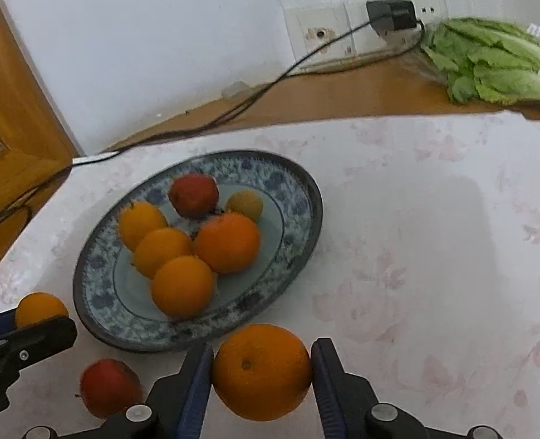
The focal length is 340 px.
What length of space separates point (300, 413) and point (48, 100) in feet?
1.527

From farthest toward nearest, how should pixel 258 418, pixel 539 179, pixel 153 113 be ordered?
pixel 153 113
pixel 539 179
pixel 258 418

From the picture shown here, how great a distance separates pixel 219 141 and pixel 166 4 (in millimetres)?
206

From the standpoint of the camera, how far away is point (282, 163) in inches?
9.61

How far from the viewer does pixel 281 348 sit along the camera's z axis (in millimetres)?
106

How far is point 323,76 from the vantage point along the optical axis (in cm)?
41.3

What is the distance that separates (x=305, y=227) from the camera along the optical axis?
0.647 feet

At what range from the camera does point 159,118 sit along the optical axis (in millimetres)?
445

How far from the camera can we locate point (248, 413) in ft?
0.335

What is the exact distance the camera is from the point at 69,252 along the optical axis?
266mm

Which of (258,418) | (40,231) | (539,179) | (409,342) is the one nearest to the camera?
(258,418)

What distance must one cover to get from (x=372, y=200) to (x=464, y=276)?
81mm

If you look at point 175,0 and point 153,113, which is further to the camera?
point 153,113

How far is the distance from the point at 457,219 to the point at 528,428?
12.8 cm

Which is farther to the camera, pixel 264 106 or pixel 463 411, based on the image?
pixel 264 106

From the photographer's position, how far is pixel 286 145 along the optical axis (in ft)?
0.997

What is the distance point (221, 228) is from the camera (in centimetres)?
18.5

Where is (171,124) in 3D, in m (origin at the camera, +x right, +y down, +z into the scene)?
(-0.129, -0.127, 0.431)

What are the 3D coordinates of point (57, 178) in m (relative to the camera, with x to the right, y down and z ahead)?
(-0.298, -0.066, 0.418)

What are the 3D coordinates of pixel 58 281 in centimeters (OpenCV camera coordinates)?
(-17.4, 4.6, 24.1)

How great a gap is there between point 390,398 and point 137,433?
0.107 metres

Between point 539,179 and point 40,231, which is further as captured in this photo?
point 40,231

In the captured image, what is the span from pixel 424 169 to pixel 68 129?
43.7cm
